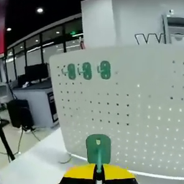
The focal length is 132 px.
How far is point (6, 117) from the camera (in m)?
2.84
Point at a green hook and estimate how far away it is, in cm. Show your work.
Position in the image: (98, 148)
Edge pixels: (87, 152), (111, 152)
Size in pixels = 111 − 87 = 24 px
True size ≈ 2.5 cm
Depth = focal length × true size / size in pixels = 132 × 2.5 / 24 = 13.8 cm
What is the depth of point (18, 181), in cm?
33.3
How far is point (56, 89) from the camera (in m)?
0.40
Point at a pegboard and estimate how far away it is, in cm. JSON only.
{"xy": [165, 117], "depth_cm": 27.7}
